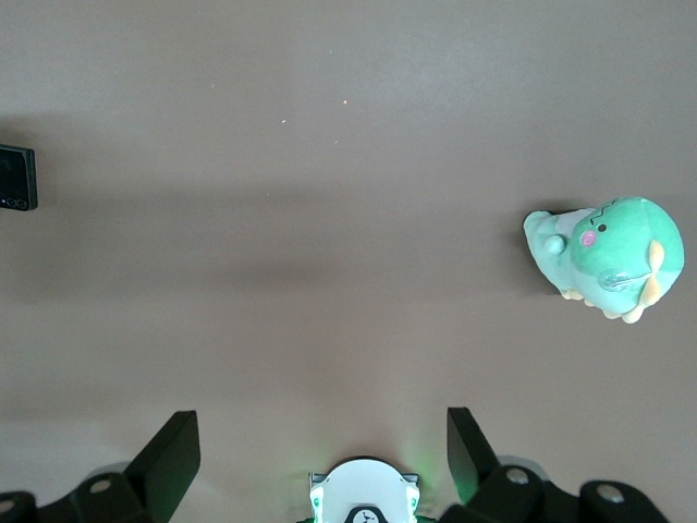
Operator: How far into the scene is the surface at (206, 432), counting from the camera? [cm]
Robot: ~69.4 cm
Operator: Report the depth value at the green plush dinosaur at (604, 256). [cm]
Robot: ~42.3 cm
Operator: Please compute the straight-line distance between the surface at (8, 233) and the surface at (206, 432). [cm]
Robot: ~41.8 cm
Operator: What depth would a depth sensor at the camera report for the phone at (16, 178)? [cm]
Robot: ~55.3 cm
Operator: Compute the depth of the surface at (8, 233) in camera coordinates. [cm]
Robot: ~59.2 cm
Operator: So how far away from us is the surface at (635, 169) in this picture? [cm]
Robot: ~55.2 cm
